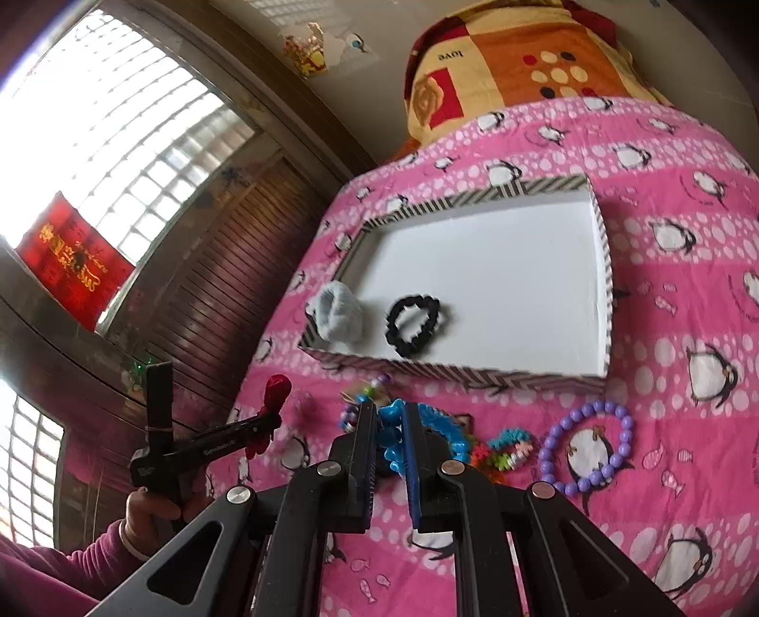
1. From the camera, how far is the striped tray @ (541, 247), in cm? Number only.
25.5
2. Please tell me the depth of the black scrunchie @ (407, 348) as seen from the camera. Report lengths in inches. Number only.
11.1
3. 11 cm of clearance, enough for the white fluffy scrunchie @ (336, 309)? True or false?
True
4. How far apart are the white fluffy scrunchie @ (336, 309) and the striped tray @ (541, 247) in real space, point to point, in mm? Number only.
234
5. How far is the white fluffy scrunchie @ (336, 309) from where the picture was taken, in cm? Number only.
33.0
